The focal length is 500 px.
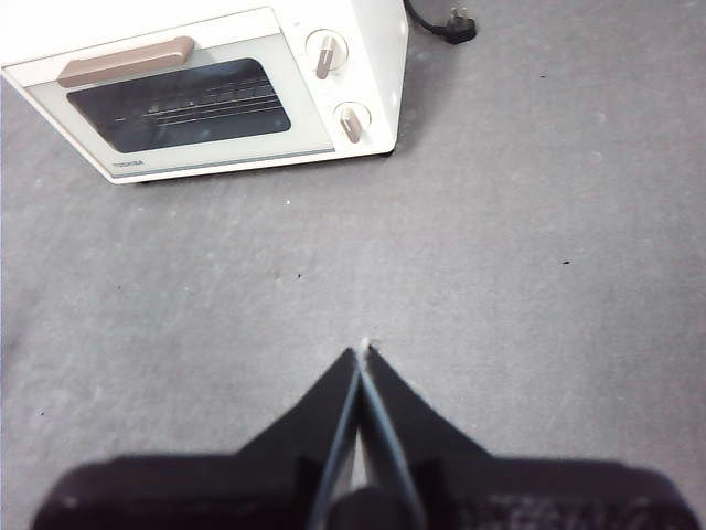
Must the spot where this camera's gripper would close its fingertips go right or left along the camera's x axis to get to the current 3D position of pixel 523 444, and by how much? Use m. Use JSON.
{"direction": "right", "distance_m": 0.116}

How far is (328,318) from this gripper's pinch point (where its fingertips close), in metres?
0.327

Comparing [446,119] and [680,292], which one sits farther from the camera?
[446,119]

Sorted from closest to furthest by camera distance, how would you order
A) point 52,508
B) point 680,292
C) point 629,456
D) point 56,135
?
point 52,508
point 629,456
point 680,292
point 56,135

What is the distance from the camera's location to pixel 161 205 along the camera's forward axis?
608mm

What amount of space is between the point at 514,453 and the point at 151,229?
46.1cm

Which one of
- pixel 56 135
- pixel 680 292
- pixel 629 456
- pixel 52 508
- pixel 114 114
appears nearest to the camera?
pixel 52 508

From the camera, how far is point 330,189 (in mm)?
547

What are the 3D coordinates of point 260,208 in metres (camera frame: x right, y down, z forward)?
(-0.114, -0.062, 0.560)

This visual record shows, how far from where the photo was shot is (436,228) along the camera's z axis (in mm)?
481

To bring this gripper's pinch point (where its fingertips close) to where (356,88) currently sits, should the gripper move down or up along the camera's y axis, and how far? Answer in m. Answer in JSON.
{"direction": "up", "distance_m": 0.184}

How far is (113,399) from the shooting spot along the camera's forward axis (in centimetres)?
47.3

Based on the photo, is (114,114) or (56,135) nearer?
(114,114)

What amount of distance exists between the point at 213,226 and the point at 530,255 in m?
0.342

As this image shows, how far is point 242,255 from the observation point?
0.529 meters

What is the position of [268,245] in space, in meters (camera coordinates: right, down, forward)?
(-0.099, -0.019, 0.526)

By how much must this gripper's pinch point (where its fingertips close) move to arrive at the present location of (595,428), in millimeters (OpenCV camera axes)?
(164, 91, 218)

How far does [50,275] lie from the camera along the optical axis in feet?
1.943

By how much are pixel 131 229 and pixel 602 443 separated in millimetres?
535

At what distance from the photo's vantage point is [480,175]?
1.645 feet

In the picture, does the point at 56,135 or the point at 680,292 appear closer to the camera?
the point at 680,292

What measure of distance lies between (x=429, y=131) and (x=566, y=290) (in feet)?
0.790

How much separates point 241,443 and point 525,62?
19.80 inches

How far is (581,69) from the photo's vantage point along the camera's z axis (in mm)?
544

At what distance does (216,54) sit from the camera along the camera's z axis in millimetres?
436

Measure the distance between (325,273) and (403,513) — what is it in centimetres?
41.1

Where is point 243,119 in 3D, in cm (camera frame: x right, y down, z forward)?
(-12.0, -14.5, 50.3)
